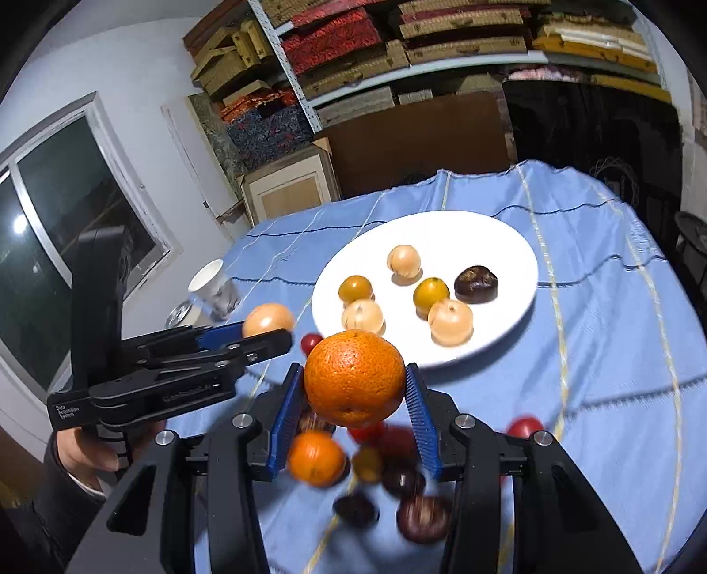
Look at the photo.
What's the distance to the spot at (283,73) from the camera position (meters)? Roughly is fine. Leave out the unit.
1.3
How much distance separates the camera from the spot at (250,137) (meters)? Roughly is fine. Leave out the unit.
1.4
Which one's nearer, the spot at (226,376) or the spot at (290,165)?
spot at (226,376)
Pick the nearer of the spot at (252,382) and the spot at (494,319).
spot at (494,319)
Find the distance between the spot at (245,175) and the camera. Give it in meters. Roughly is fine. Leave out the unit.
1.4
If you stretched a string from the spot at (283,73) straight to the spot at (245,175), how long would it be (meters)? Roughly is fine. Leave out the unit.
0.8
